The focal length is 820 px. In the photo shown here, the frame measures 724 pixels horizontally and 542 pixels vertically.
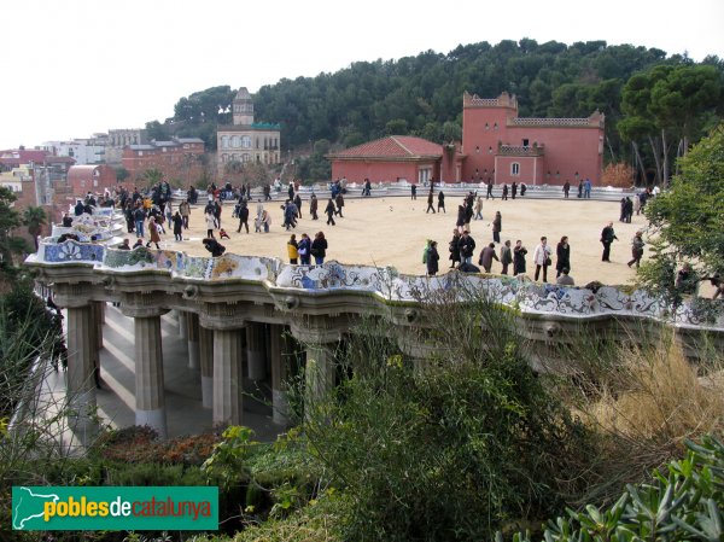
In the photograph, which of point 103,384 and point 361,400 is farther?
point 103,384

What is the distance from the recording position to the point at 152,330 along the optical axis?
25.9 meters

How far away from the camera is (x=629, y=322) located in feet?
61.2

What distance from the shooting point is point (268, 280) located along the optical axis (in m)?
22.7

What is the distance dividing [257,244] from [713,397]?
21237mm

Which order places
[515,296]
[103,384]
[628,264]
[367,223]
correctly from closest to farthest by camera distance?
[515,296] < [628,264] < [103,384] < [367,223]

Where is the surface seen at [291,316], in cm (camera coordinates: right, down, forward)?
(-193, 125, 2250)

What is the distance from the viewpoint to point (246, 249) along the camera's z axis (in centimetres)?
2994

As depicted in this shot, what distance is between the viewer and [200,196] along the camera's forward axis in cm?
4775

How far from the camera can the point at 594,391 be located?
1379 cm

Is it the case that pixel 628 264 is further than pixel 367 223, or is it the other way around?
pixel 367 223

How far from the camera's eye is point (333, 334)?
72.3 ft

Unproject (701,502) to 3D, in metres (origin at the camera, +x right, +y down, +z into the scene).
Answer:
(3.25, 2.22, 7.89)

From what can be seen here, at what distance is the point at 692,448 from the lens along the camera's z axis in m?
9.30

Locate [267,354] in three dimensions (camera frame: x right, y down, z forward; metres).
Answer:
(-3.67, 3.23, 31.98)

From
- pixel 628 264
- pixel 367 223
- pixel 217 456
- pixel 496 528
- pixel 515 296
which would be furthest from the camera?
pixel 367 223

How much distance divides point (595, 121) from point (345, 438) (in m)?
53.9

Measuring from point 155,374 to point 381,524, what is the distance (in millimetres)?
16094

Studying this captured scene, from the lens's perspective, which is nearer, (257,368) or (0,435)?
(0,435)

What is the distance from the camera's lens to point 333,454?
11297mm

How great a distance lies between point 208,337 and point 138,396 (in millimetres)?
3774

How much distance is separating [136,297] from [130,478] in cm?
1095

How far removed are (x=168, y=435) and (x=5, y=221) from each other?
22773 mm
